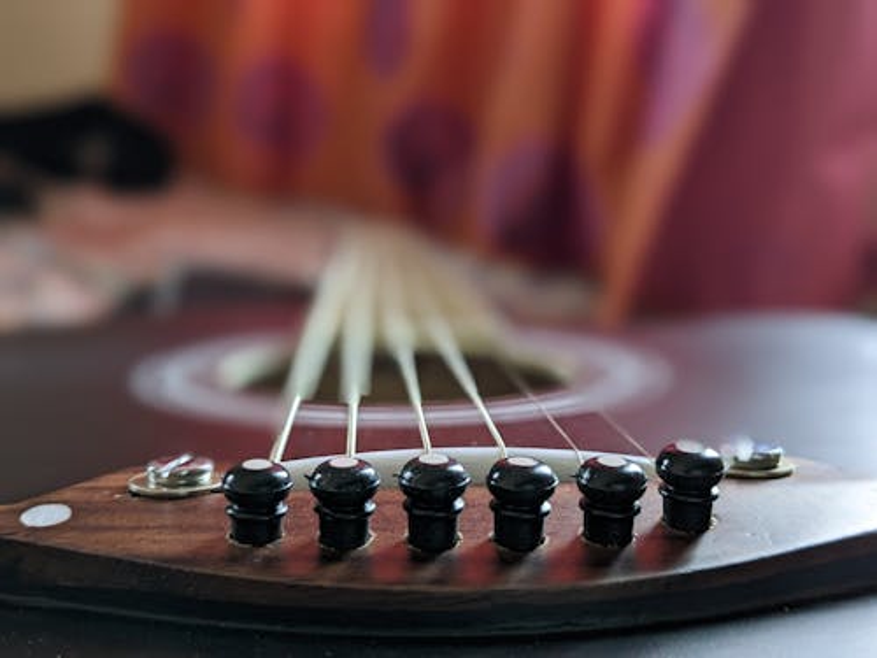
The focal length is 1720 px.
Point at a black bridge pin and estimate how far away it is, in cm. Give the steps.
Pixel: (434, 500)
Opposite edges: (432, 553), (434, 453)
Apparent size = √((434 - 432)² + (553 - 453)²) = 100 px
True size ≈ 1.2 cm
Distance = focal length × true size / apparent size = 1720 × 1.2 / 100 = 20.6 cm
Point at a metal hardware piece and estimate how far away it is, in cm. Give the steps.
Pixel: (176, 478)
Opposite edges: (128, 483), (214, 472)
Apparent size = √((214 - 128)² + (483 - 472)²) = 87 px
True size ≈ 1.1 cm
Distance = focal length × true size / apparent size = 1720 × 1.1 / 87 = 21.7 cm
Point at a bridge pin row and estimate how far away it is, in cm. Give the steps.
Pixel: (451, 483)
Opposite edges: (227, 507), (718, 490)
Apparent size = √((718 - 227)² + (507 - 490)²) = 491 px
True size ≈ 5.9 cm
Distance = focal length × true size / apparent size = 1720 × 5.9 / 491 = 20.7 cm
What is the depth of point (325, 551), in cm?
20.7
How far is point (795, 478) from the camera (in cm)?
22.5
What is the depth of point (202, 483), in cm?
22.3
